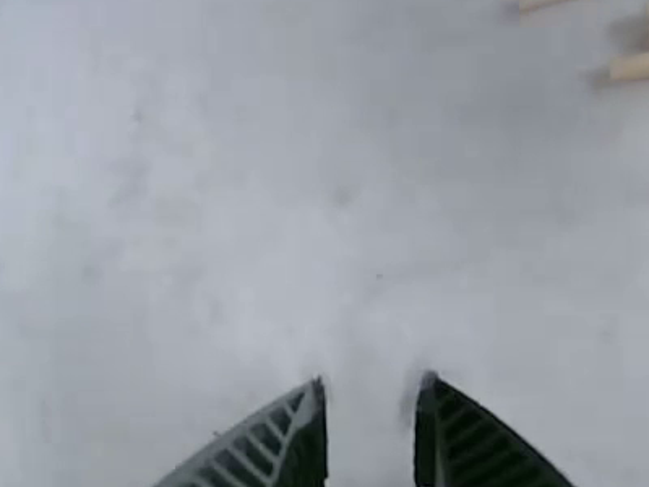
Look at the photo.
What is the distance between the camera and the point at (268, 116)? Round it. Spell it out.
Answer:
Twenty centimetres
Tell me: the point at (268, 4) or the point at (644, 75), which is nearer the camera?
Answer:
The point at (644, 75)
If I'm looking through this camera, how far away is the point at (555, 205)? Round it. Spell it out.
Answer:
Sixteen centimetres
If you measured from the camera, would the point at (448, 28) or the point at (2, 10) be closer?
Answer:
The point at (448, 28)
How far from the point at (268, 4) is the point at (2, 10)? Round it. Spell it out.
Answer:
Nine centimetres
